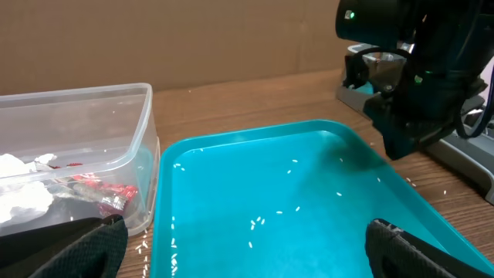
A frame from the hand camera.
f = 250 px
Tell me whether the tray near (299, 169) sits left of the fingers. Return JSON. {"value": false}
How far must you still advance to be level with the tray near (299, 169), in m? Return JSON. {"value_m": 0.225}
